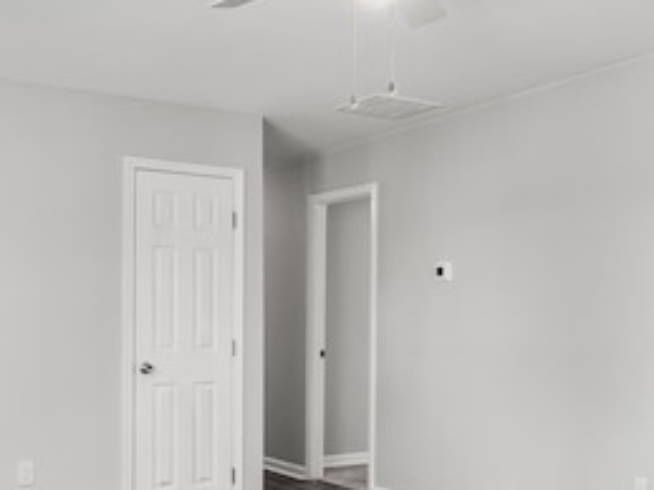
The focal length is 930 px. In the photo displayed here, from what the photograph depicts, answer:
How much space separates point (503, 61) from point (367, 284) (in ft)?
10.2

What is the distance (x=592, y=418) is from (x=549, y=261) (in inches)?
34.0

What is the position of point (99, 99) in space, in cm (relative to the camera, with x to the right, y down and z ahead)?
(-125, -79, 533)

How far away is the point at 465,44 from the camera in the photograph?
4.29 metres

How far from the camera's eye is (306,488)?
652 centimetres

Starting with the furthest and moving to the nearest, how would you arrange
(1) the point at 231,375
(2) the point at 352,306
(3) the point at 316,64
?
(2) the point at 352,306, (1) the point at 231,375, (3) the point at 316,64

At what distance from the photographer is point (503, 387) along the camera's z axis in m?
5.10

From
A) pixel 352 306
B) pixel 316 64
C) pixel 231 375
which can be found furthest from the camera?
pixel 352 306

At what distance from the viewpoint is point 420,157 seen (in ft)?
19.3

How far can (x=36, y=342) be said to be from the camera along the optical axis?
503cm

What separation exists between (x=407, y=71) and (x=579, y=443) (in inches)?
81.5

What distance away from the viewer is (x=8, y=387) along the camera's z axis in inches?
195

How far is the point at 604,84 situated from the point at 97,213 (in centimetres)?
279

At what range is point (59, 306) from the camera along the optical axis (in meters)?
5.12

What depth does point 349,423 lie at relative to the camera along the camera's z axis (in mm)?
7499

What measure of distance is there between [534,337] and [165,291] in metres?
2.12

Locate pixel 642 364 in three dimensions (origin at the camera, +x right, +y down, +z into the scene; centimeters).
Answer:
(150, 57, 431)

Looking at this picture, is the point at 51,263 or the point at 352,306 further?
the point at 352,306

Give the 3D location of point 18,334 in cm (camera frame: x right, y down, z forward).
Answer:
(-163, 48, 499)

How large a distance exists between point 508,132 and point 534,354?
4.12 ft

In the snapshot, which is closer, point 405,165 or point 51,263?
point 51,263

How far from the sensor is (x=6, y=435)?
4.91m

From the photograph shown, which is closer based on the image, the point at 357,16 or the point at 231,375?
the point at 357,16
